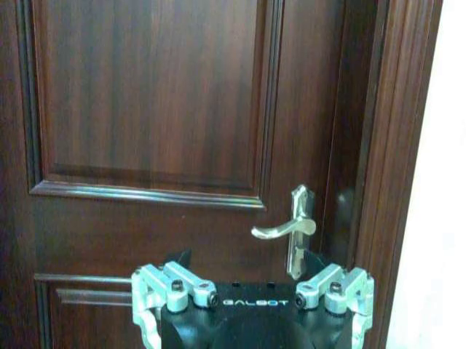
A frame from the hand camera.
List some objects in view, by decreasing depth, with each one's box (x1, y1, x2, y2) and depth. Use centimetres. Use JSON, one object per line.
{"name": "brown wooden door", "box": [0, 0, 375, 348], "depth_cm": 42.4}
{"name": "silver door handle", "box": [251, 216, 316, 239], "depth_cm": 40.9}

